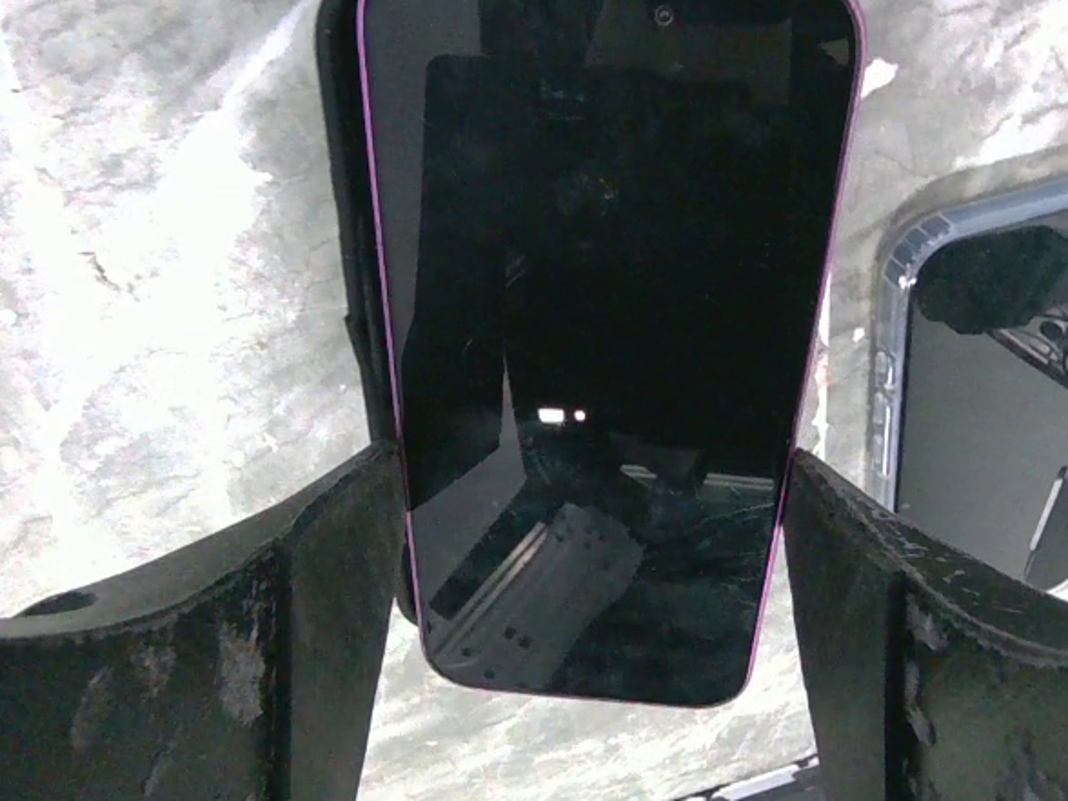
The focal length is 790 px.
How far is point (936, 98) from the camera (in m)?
0.158
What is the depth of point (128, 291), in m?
0.139
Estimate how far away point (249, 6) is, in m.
0.120
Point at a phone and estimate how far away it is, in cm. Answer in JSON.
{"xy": [609, 88], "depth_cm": 11.0}
